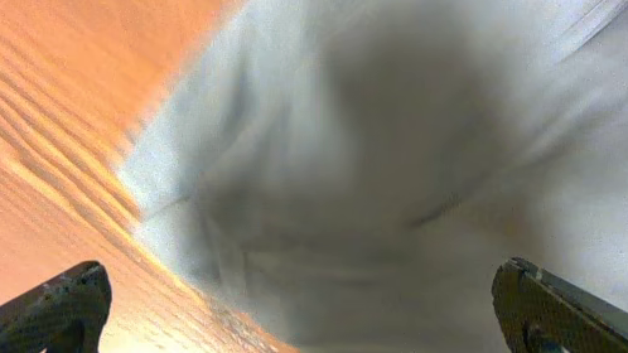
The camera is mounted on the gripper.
Prompt: How far are you from the grey cloth at pixel <428, 122>? Measure from the fingertips. Use meters. Leave out the unit.
Response: 0.118

